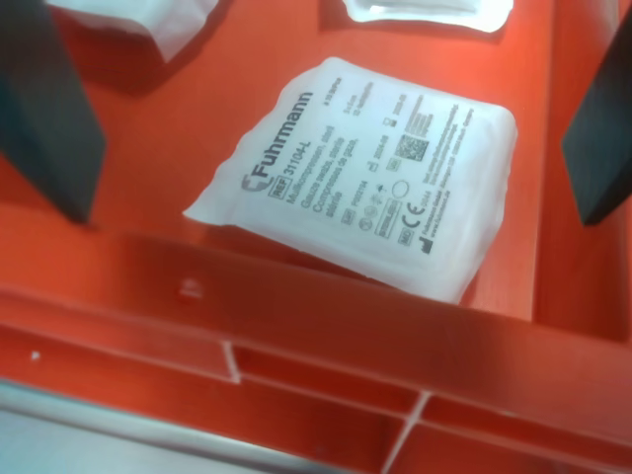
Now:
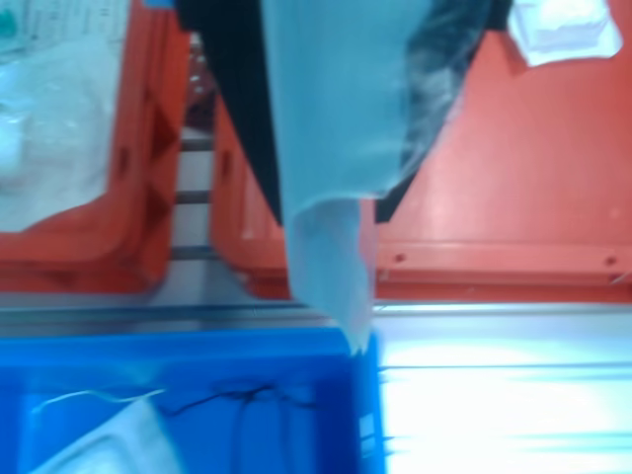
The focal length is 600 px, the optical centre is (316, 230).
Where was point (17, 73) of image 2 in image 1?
out of view
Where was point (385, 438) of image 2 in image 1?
out of view
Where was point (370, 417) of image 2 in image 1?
out of view
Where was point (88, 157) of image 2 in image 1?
out of view
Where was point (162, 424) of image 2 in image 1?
out of view
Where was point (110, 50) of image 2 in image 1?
out of view
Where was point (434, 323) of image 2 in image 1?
out of view
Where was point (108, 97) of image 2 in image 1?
out of view
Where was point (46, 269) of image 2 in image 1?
out of view
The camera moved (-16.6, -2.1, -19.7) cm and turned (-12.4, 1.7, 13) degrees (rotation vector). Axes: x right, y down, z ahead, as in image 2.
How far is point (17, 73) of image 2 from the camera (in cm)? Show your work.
In image 1: out of view, so can't triangulate
Depth by eye ≈ 41.8 cm
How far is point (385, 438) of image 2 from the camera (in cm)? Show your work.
In image 1: out of view, so can't triangulate
Depth by eye ≈ 22.9 cm
